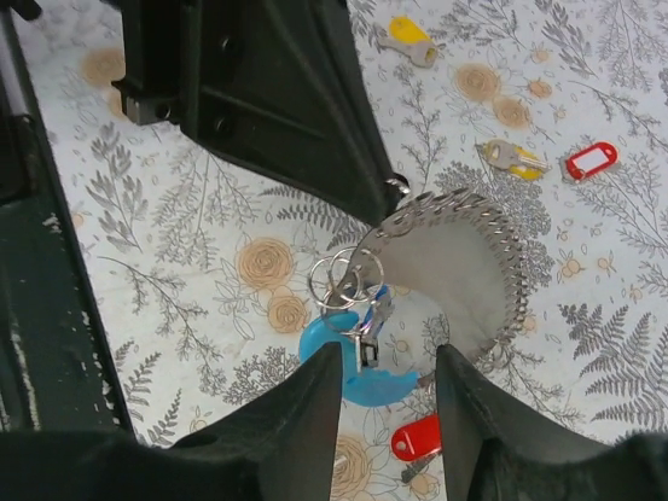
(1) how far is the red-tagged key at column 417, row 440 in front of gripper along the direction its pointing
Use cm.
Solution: 4.2 centimetres
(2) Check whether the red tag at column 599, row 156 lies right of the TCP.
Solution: yes
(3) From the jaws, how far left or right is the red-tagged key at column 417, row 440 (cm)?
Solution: right 1.7 centimetres
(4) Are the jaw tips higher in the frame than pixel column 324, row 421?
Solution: yes
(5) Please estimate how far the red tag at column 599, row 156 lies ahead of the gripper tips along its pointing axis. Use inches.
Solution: 10.0 inches
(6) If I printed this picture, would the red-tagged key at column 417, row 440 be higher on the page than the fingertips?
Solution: no
